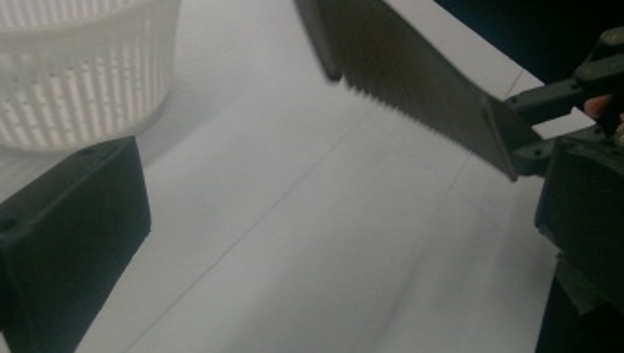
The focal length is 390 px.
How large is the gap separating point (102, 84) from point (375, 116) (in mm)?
211

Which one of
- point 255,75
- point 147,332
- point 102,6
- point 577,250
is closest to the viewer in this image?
point 577,250

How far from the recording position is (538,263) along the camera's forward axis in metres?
0.313

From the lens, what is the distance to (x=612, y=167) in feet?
0.226

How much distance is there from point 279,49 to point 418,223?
186 millimetres

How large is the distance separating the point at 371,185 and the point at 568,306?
0.600 ft

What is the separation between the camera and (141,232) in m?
0.085

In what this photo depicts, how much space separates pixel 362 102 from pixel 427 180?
0.087 meters

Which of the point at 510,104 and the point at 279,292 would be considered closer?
the point at 510,104

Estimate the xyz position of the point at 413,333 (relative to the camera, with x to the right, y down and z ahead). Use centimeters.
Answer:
(6.4, 9.9, 24.2)

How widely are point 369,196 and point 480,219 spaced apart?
0.099 metres

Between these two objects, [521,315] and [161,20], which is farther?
[521,315]

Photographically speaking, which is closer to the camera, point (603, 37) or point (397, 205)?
point (603, 37)

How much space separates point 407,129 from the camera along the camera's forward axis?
0.342 metres

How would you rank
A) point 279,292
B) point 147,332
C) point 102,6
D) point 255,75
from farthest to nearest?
point 255,75
point 102,6
point 279,292
point 147,332

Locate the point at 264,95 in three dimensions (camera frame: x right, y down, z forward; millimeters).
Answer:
(-36, -63, 307)

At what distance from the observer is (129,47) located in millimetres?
192

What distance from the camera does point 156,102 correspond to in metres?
0.248

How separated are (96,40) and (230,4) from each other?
0.199m

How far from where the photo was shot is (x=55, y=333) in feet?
0.199

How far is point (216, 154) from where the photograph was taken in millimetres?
263

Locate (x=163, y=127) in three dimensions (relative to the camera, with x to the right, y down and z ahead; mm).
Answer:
(-98, -32, 261)

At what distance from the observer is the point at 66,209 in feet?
0.205
